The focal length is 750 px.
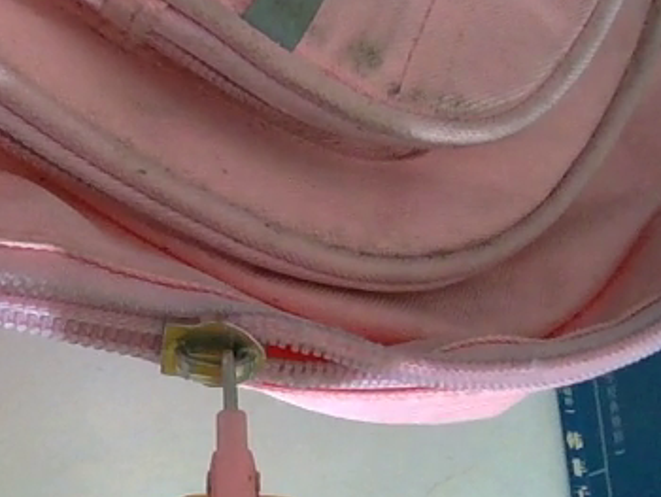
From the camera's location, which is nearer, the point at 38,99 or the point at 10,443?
the point at 38,99

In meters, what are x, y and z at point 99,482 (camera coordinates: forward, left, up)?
(0.166, 0.054, -0.054)

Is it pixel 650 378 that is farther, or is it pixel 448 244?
pixel 650 378

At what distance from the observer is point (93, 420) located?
0.166 metres

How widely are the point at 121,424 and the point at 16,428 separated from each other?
25 mm

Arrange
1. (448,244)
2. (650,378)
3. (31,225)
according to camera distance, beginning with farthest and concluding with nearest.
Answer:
(650,378)
(448,244)
(31,225)

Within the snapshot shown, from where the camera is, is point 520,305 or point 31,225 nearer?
point 31,225

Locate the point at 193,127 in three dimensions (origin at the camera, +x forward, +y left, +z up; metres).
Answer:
(0.111, 0.021, 0.018)

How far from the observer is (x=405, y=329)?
4.99 inches

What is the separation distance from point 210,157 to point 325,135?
2.0 centimetres

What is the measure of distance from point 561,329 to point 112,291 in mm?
84

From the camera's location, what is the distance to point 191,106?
0.112 m

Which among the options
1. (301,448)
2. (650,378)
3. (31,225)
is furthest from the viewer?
(650,378)

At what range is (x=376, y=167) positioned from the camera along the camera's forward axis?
0.129m

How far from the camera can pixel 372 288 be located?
12.6 centimetres

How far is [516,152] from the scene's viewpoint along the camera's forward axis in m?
0.151

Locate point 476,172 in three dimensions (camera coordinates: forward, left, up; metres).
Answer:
(0.143, -0.027, 0.014)

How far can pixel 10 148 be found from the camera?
9.8 centimetres

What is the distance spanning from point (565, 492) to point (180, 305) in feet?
0.679

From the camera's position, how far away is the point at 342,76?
4.69 inches

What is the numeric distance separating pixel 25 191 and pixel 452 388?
6.8cm

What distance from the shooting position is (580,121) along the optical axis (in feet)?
0.541

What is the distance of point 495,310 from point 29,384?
0.100 meters
